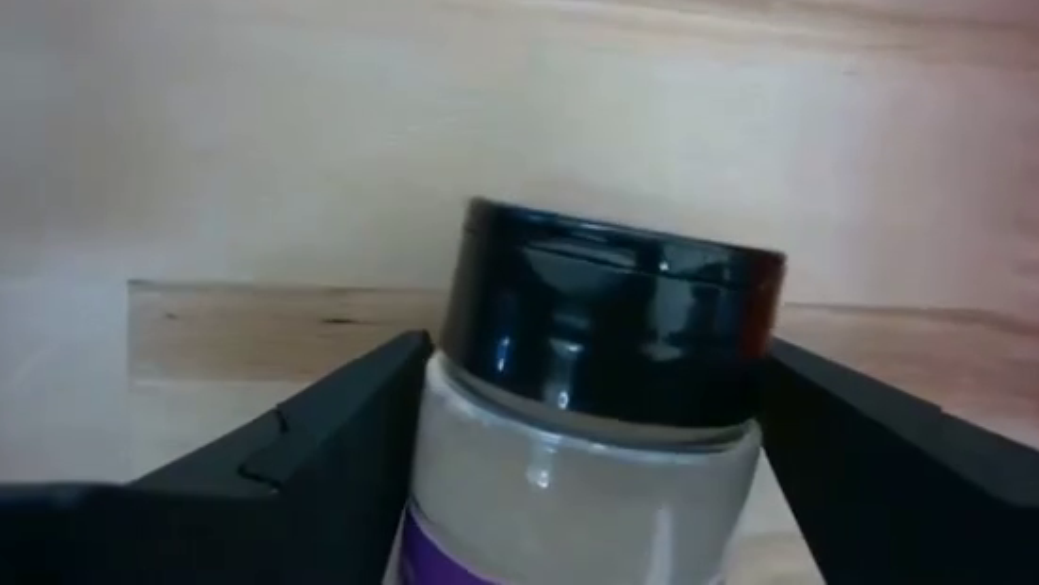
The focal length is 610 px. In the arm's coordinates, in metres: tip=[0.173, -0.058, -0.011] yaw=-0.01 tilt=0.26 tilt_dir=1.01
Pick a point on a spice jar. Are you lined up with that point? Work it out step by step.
Spice jar: pixel (587, 453)
Spot straight below the gripper: (589, 357)
Offset right in the image ≈ -0.008 m
Offset up in the image ≈ -0.003 m
Image right, in the arm's axes = (cos(yaw), sin(yaw)) = (cos(-0.01), sin(-0.01)) = (1.000, -0.010)
Image up, in the arm's axes = (-sin(yaw), cos(yaw)) = (0.010, 1.000)
Move = offset right · image right + offset up · image up = -0.008 · (1.000, -0.010) + (-0.003) · (0.010, 1.000) = (-0.008, -0.003) m
Goal = tip + move = (0.173, -0.058) + (-0.008, -0.003) = (0.165, -0.061) m
Length of the move = √((-0.008)² + (-0.003)²) = 0.009 m
Lined up (within 0.02 m)? 0.009 < 0.02, so yes
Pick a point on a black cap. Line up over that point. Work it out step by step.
Black cap: pixel (608, 321)
Spot straight below the gripper: (589, 357)
Offset right in the image ≈ -0.005 m (as if seen from straight overhead; perspective puts the point's pixel right of the landing spot)
Offset up in the image ≈ 0.014 m
Image right, in the arm's axes = (cos(yaw), sin(yaw)) = (cos(-0.01), sin(-0.01)) = (1.000, -0.010)
Image up, in the arm's axes = (-sin(yaw), cos(yaw)) = (0.010, 1.000)
Move = offset right · image right + offset up · image up = -0.005 · (1.000, -0.010) + 0.014 · (0.010, 1.000) = (-0.005, 0.014) m
Goal = tip + move = (0.173, -0.058) + (-0.005, 0.014) = (0.168, -0.044) m
Length of the move = √((-0.005)² + 0.014²) = 0.015 m
Already lined up (within 0.02 m)? 0.015 < 0.02, so yes
